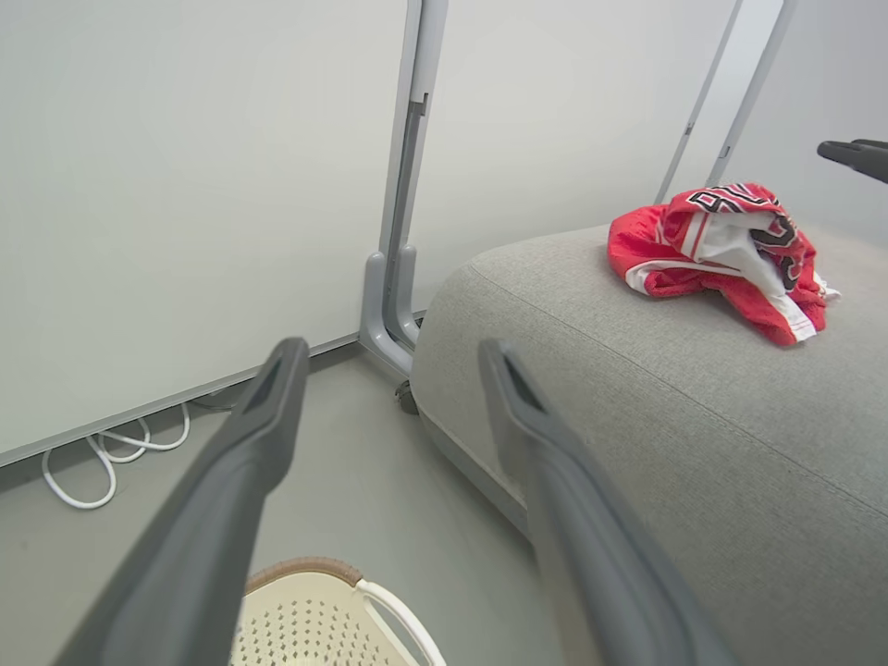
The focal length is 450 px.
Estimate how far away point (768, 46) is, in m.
1.147
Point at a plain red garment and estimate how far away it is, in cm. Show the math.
Location: (719, 241)
Endpoints: (713, 288), (753, 183)
Size in pixels = sqrt((753 - 713)**2 + (288 - 183)**2) = 112 px
True size ~ 10.8 cm
Distance from the camera = focal length * true size / size in pixels = 450 * 10.8 / 112 = 43.4 cm
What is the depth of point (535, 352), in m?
0.478
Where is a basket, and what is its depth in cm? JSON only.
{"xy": [312, 621], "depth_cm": 41.8}
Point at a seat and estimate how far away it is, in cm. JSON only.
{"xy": [797, 459], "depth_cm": 33.0}
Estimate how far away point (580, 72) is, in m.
0.929
